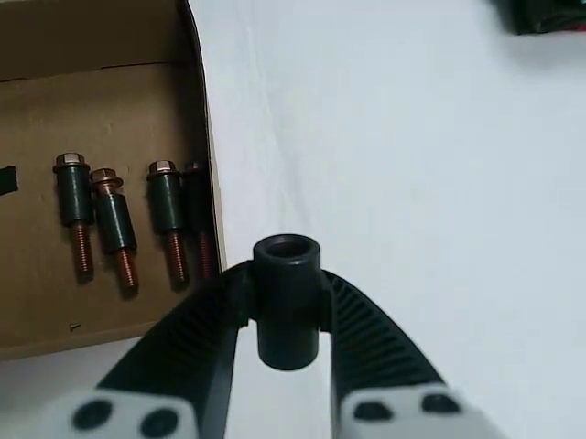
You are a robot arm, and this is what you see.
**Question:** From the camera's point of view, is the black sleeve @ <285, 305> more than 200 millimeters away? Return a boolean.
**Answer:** false

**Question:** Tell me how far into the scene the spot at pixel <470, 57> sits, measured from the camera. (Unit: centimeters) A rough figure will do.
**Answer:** About 28 centimeters.

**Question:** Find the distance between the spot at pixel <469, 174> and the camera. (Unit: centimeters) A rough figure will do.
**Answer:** Approximately 26 centimeters.

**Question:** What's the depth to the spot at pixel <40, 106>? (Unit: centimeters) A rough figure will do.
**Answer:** Close to 27 centimeters.

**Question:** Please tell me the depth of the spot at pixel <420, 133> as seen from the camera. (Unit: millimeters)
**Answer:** 270 millimeters, roughly.

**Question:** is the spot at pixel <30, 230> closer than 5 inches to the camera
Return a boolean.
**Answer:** false

